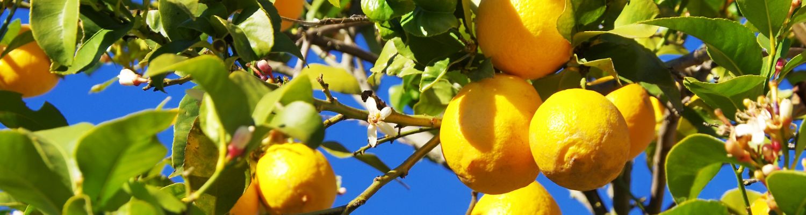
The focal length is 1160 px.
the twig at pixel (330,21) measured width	0.5 cm.
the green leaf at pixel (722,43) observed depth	73.4 cm.
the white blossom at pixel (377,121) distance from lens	77.1 cm.
